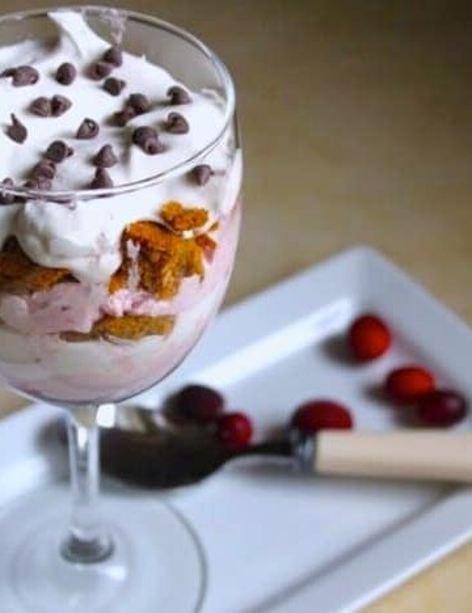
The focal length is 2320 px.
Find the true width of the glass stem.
Roughly 0.3 in

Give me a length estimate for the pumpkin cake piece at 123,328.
Roughly 1.3 in

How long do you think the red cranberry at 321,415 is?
Roughly 0.8 in

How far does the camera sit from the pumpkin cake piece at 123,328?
Roughly 26.1 in

